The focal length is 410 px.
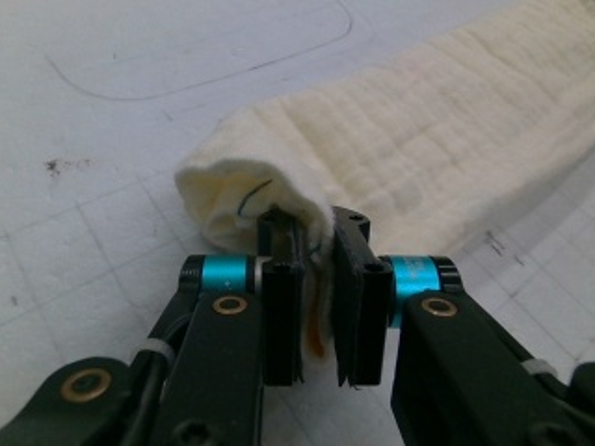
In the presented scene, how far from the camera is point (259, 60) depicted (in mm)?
174

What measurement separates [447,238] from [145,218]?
8.9 centimetres

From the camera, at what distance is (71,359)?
0.093 meters

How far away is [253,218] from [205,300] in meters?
0.029

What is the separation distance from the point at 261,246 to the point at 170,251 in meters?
0.036

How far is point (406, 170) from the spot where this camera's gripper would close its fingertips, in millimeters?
42

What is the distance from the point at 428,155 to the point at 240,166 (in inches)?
2.86

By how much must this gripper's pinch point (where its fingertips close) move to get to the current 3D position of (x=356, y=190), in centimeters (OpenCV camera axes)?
(1.5, -1.7, 0.3)

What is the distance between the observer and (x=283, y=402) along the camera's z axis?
0.099 meters

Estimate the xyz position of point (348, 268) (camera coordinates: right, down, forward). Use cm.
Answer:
(1.0, 0.9, 8.2)

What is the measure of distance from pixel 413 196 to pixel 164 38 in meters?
0.124

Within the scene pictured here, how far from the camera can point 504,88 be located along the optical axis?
0.182 meters

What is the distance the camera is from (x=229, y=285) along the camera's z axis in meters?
0.081

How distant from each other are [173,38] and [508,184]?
5.70 inches

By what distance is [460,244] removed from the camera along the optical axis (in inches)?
4.98

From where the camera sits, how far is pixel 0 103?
130mm

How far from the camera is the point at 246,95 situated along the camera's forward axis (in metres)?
0.159

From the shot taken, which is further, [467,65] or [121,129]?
[467,65]

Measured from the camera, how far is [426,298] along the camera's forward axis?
7.5 cm

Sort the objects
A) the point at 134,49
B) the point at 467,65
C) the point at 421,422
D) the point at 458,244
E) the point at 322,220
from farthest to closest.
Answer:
the point at 467,65, the point at 134,49, the point at 458,244, the point at 322,220, the point at 421,422

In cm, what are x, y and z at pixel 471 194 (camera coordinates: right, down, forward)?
(5.6, -0.9, 13.4)

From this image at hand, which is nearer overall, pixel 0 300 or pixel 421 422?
pixel 421 422

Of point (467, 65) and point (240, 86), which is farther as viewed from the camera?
point (467, 65)

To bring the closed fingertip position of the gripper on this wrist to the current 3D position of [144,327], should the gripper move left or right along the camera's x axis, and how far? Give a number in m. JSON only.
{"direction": "left", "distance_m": 0.041}

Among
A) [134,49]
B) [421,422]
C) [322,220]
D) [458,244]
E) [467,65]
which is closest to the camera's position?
[421,422]

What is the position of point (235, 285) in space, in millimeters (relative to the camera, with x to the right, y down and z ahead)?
(-13, 13, 81)

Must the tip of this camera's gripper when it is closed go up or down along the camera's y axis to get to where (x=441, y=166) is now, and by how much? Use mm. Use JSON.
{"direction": "up", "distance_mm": 26}
